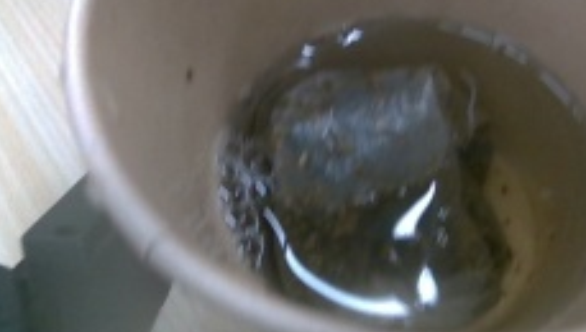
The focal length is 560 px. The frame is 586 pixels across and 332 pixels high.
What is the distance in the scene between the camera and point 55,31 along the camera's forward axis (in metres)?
0.17

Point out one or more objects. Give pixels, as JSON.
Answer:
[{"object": "tan paper cup", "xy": [456, 93]}, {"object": "soggy tea bag", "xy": [367, 131]}]

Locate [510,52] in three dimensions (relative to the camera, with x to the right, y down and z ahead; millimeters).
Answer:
(40, -21, 99)

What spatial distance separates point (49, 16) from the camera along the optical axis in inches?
6.84

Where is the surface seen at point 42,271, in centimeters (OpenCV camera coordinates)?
(-2.9, 1.2, 6.7)

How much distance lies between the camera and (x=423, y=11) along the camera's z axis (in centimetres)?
10.3

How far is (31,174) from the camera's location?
147 millimetres

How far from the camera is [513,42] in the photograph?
98mm

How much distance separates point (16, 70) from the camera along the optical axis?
0.17 metres

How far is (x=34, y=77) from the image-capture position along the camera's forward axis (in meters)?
0.16

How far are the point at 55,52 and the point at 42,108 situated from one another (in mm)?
20

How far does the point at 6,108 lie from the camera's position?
0.16m
